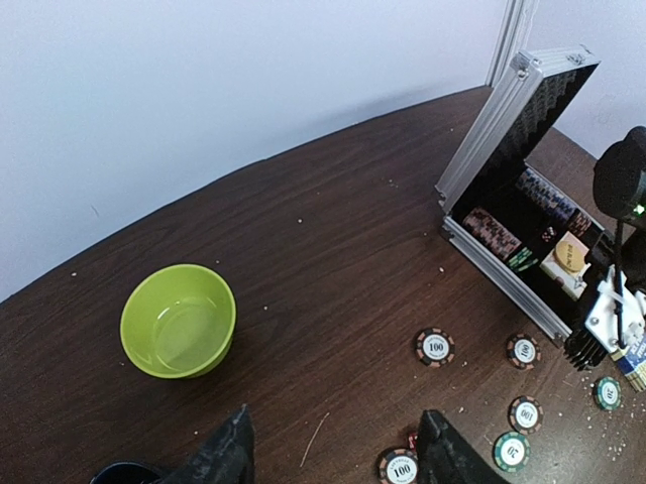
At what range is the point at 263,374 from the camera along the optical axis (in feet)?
0.990

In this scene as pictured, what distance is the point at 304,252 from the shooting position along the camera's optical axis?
1.271ft

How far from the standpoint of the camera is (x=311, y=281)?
36.4 centimetres

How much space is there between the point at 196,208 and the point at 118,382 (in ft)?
0.792

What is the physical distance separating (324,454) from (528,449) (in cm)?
19.7

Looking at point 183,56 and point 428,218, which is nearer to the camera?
point 183,56

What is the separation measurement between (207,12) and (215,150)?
0.191 metres

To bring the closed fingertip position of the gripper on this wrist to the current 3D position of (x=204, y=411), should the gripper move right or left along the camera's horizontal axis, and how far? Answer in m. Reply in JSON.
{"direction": "left", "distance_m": 0.119}

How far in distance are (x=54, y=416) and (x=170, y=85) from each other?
0.396m

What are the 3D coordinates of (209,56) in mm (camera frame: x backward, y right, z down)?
(-340, -145, -233)

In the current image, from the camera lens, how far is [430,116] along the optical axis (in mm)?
580

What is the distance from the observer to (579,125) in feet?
1.914

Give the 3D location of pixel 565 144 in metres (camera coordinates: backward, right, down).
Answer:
(-0.569, 0.487, -0.225)

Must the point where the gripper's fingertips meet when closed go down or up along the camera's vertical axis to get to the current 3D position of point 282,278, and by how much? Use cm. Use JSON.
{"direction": "up", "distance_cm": 2.5}

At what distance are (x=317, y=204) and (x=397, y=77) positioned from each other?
12.06 inches

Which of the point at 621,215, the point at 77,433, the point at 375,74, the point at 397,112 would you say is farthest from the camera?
the point at 397,112

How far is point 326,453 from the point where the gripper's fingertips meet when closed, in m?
0.206

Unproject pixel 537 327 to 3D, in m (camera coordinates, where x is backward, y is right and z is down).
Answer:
(-0.333, 0.234, 0.085)

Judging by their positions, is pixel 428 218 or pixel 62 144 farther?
pixel 428 218

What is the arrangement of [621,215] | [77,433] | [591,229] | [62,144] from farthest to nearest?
[591,229] → [62,144] → [77,433] → [621,215]

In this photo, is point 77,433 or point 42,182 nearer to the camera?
point 77,433

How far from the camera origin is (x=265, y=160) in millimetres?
486

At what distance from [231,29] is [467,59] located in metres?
0.531

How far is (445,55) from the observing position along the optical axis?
57.4 cm

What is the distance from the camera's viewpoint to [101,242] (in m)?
0.387

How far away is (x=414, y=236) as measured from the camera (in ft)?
1.331

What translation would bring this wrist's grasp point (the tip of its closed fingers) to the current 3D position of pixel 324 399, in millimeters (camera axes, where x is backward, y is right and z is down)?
(-197, -8, 81)
